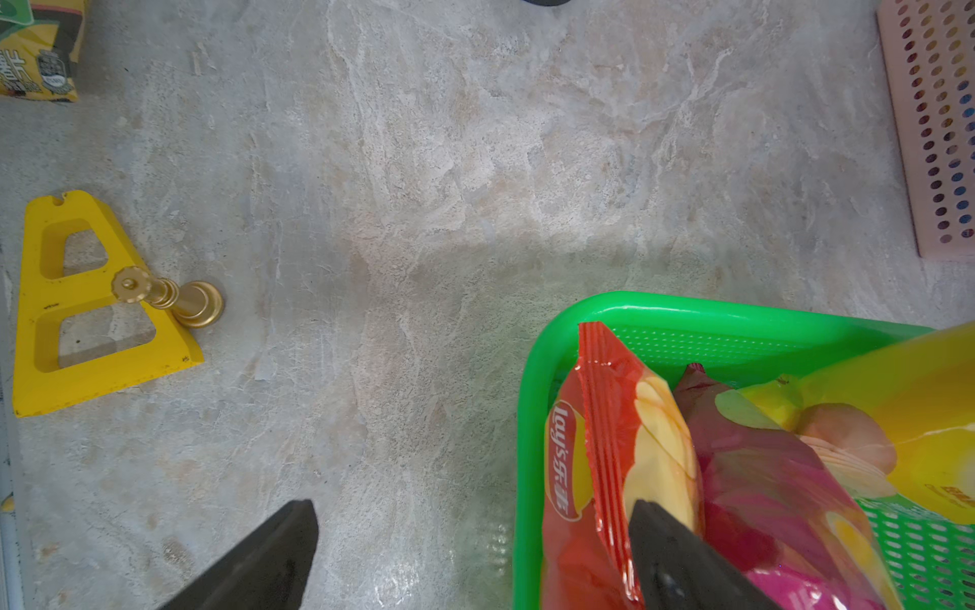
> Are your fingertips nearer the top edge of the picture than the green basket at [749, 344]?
no
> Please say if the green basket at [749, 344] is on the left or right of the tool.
right
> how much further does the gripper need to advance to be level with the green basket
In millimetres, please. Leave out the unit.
135
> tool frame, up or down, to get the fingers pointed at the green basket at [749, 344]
down
